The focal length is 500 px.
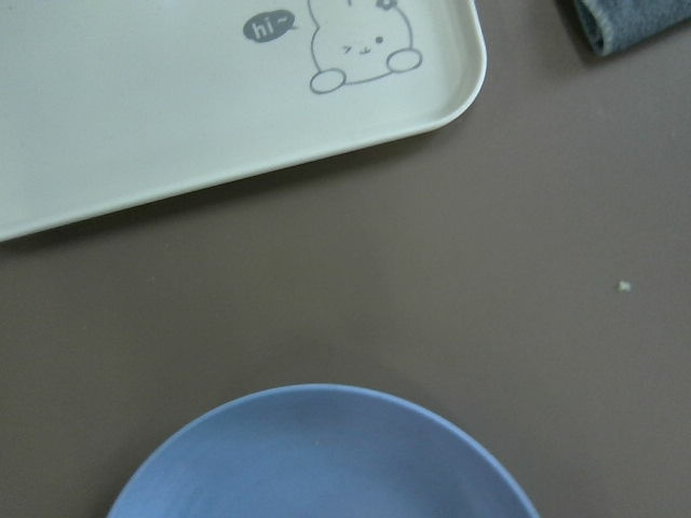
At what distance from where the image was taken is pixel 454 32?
0.26 metres

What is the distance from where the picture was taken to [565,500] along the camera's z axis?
0.24 m

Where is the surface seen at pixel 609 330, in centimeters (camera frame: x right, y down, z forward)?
(13.0, 3.6, 24.7)

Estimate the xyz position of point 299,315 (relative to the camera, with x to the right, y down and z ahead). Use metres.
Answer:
(-0.025, 0.030, 0.259)

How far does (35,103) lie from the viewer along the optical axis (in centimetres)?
27.5

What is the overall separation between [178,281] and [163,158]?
0.07 metres

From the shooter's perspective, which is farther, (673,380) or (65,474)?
(65,474)

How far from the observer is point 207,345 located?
26.2 cm

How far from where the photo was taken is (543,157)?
0.25 metres

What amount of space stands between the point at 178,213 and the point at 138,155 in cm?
3.7

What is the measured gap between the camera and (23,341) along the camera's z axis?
10.61 inches

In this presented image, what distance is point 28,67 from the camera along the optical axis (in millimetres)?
276

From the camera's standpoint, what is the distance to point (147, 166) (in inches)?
10.48

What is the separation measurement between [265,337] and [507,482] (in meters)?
0.14

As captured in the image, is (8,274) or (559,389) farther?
(8,274)

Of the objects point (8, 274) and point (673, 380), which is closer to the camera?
point (673, 380)

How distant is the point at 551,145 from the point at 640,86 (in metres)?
0.05

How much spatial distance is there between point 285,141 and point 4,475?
233 mm

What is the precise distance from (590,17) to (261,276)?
0.21 m

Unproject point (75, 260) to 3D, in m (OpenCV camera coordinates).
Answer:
(-0.147, 0.002, 0.270)

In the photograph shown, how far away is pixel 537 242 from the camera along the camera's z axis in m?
0.25
